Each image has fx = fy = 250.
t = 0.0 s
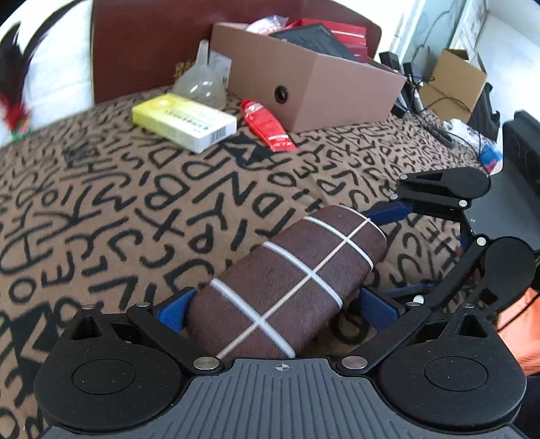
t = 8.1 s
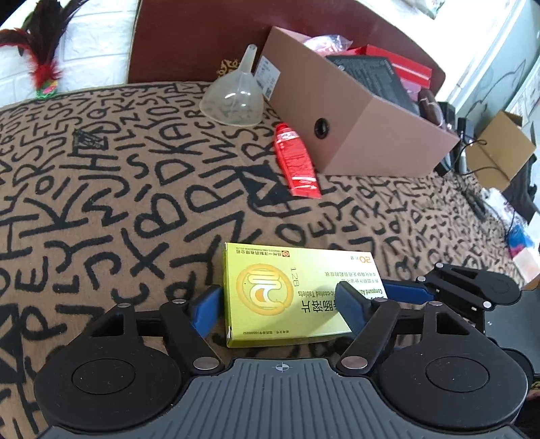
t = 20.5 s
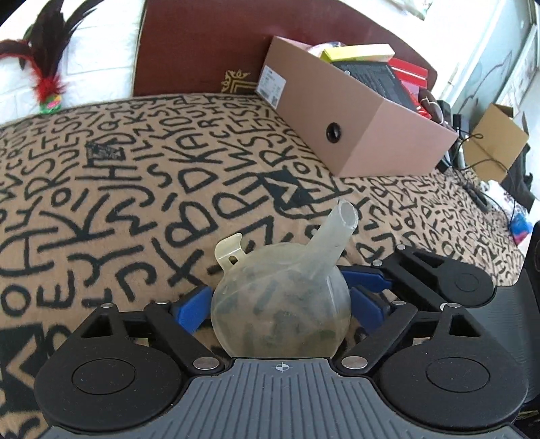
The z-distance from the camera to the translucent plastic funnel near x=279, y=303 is 11.3 cm.
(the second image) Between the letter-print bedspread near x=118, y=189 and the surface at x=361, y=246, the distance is 23.3 cm.
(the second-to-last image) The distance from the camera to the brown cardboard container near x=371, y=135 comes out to 26.5 cm.
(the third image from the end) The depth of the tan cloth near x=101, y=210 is 17.1 cm.
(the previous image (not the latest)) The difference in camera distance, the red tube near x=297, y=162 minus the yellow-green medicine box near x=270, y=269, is 12.6 cm.
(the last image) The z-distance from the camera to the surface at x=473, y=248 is 32.4 cm.
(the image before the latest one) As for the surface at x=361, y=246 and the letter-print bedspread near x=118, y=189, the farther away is the surface at x=361, y=246.
